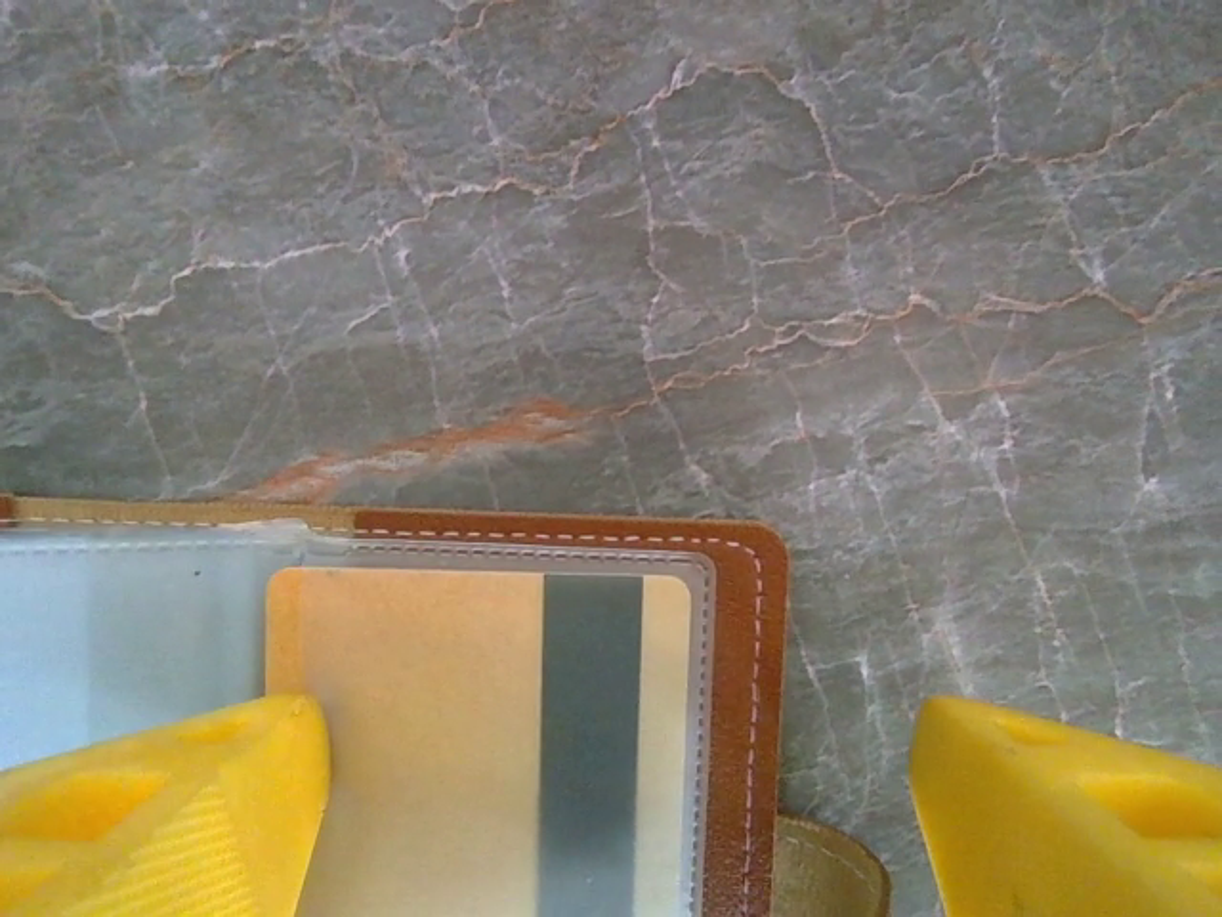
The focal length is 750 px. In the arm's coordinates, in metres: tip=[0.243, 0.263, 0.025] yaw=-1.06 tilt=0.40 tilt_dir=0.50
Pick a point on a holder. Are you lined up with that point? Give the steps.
Holder: pixel (749, 726)
Going straight down, the gripper lands at: (621, 719)
Offset right in the picture ~ 0.017 m
Offset up in the picture ~ -0.002 m
Picture right, in the arm's axes = (cos(yaw), sin(yaw)) = (cos(-1.06), sin(-1.06)) = (0.489, -0.872)
Picture up, in the arm's axes = (-sin(yaw), cos(yaw)) = (0.872, 0.489)
Move = offset right * picture right + offset up * picture up = 0.017 * (0.489, -0.872) + (-0.002) * (0.872, 0.489) = (0.007, -0.016) m
New position = tip + move = (0.243, 0.263) + (0.007, -0.016) = (0.250, 0.247) m
Distance to move = sqrt(0.007**2 + (-0.016)**2) = 0.017 m
Lined up (within 0.02 m)? 0.017 < 0.02, so yes
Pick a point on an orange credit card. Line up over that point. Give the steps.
Orange credit card: pixel (480, 734)
Going straight down, the gripper lands at: (621, 719)
Offset right in the picture ~ -0.018 m
Offset up in the picture ~ -0.001 m
Picture right, in the arm's axes = (cos(yaw), sin(yaw)) = (cos(-1.06), sin(-1.06)) = (0.489, -0.872)
Picture up, in the arm's axes = (-sin(yaw), cos(yaw)) = (0.872, 0.489)
Move = offset right * picture right + offset up * picture up = -0.018 * (0.489, -0.872) + (-0.001) * (0.872, 0.489) = (-0.010, 0.015) m
New position = tip + move = (0.243, 0.263) + (-0.010, 0.015) = (0.233, 0.278) m
Distance to move = sqrt((-0.010)**2 + 0.015**2) = 0.018 m
Lined up to begin with (within 0.02 m)? 0.018 < 0.02, so yes
